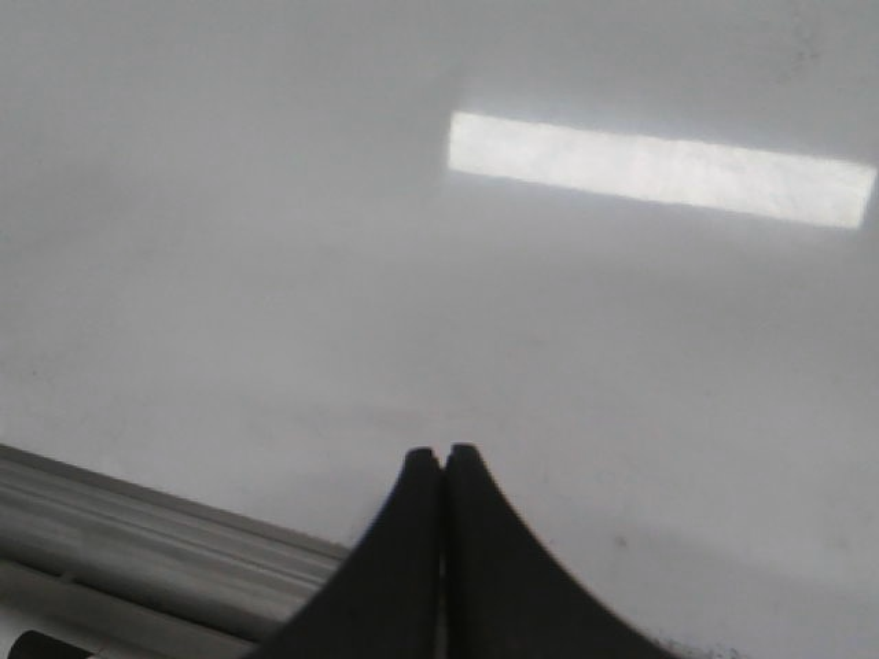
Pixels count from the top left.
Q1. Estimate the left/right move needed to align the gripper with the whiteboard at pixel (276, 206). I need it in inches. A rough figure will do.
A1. 2 inches left.

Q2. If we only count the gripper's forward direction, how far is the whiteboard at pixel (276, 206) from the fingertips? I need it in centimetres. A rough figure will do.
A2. 11 centimetres.

